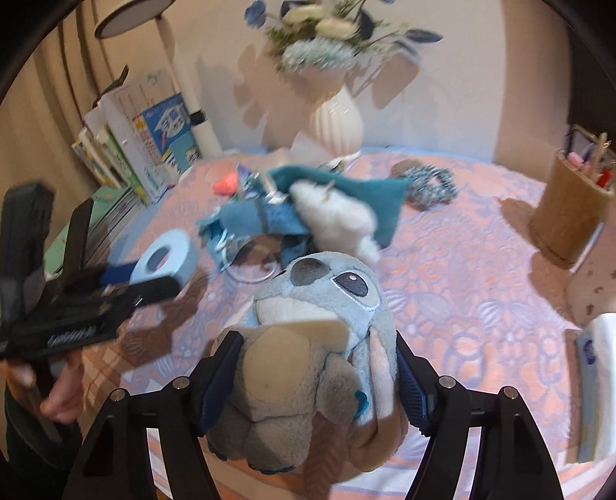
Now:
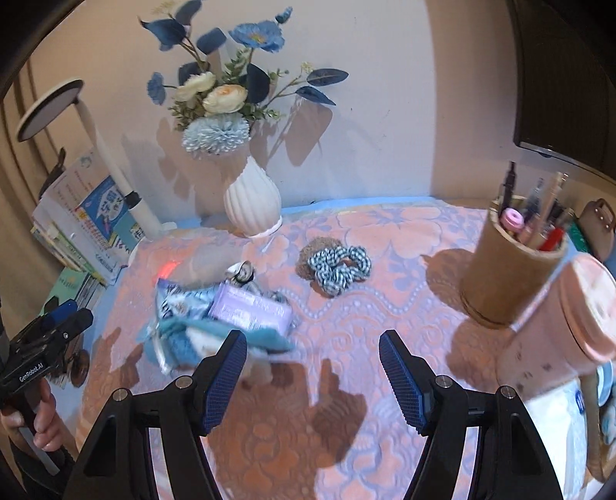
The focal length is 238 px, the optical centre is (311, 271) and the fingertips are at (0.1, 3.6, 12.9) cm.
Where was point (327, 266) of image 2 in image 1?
[420, 179]
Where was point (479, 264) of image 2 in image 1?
[549, 200]
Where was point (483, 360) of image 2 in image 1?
[555, 287]
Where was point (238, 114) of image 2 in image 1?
[347, 43]
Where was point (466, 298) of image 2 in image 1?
[537, 233]
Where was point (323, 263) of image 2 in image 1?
[417, 176]
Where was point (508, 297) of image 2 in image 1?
[573, 228]
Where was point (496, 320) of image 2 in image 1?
[562, 256]
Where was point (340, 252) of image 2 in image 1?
[433, 170]
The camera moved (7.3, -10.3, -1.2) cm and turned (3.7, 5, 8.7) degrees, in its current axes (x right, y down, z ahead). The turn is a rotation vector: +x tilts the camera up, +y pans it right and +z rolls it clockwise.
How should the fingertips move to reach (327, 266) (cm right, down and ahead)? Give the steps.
Match in image 1: (420, 179)
Lens distortion: too large to triangulate
Depth by eye ≈ 27.3 cm
Right of the camera = (x − centre x) × depth ÷ focal length = (327 − 311) × 27.3 ÷ 238 = 1.8 cm
Down from the camera = (y − centre y) × depth ÷ focal length = (266 − 271) × 27.3 ÷ 238 = -0.6 cm
From the fingertips = (right, down, depth) − fingertips = (1.8, -0.6, 27.3) − (0.1, 3.6, 12.9) = (1.7, -4.2, 14.4) cm
Would closing now pinch that exact spot? no
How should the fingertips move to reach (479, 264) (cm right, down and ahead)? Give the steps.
Match in image 1: (549, 200)
Lens distortion: too large to triangulate
Depth by eye ≈ 19.3 cm
Right of the camera ≈ 16.7 cm
Down from the camera ≈ -0.7 cm
From the fingertips = (right, down, depth) − fingertips = (16.7, -0.7, 19.3) − (0.1, 3.6, 12.9) = (16.6, -4.3, 6.4) cm
Would closing now pinch that exact spot? no
